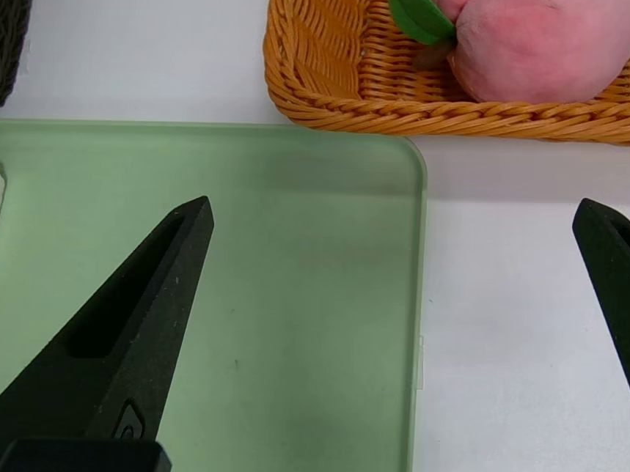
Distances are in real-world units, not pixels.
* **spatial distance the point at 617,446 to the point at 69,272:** 36 centimetres
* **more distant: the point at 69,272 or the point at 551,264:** the point at 69,272
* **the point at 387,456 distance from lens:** 27 centimetres
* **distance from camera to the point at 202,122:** 35 centimetres
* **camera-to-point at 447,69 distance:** 31 centimetres
